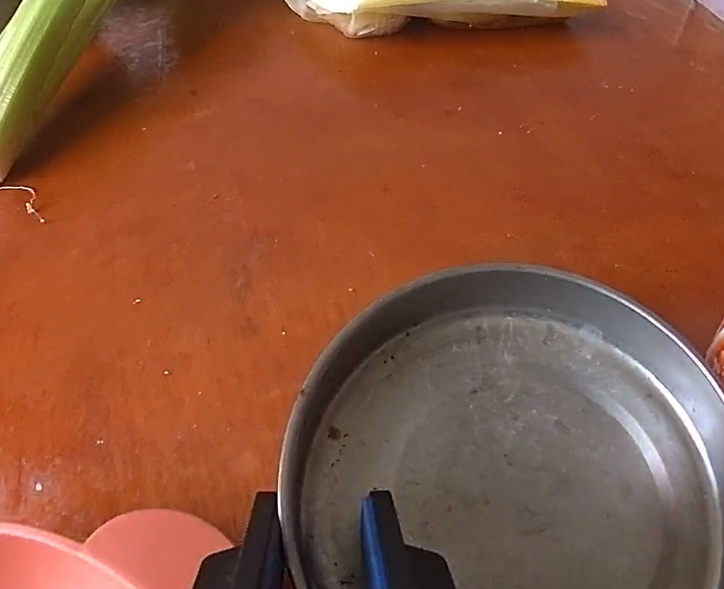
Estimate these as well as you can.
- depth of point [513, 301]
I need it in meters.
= 0.160
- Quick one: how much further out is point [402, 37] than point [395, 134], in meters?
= 0.059
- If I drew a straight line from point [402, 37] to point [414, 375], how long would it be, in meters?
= 0.240
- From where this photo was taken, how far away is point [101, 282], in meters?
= 0.189
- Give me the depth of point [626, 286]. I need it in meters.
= 0.201
